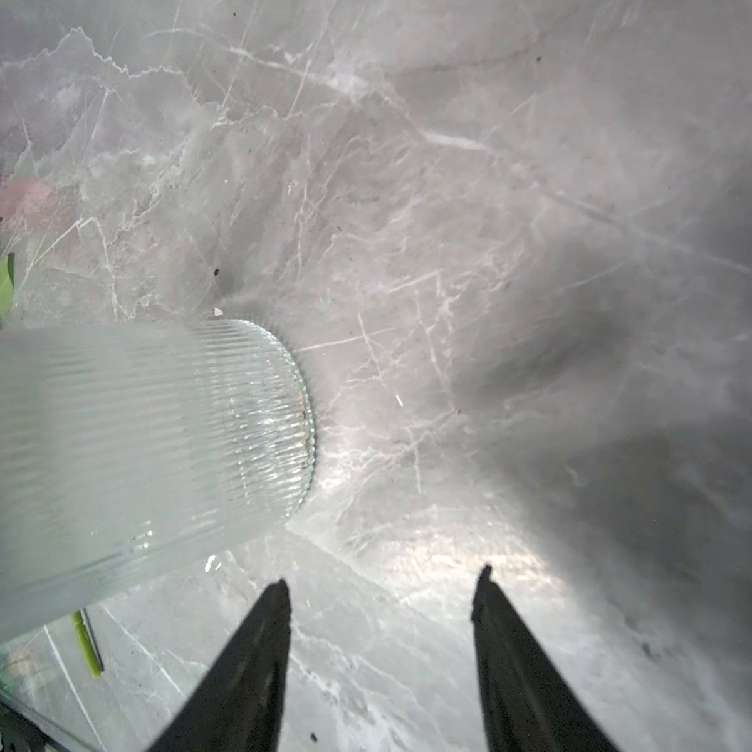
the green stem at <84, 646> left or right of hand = left
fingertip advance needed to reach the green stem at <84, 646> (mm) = 112
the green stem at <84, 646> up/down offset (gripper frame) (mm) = 198 down
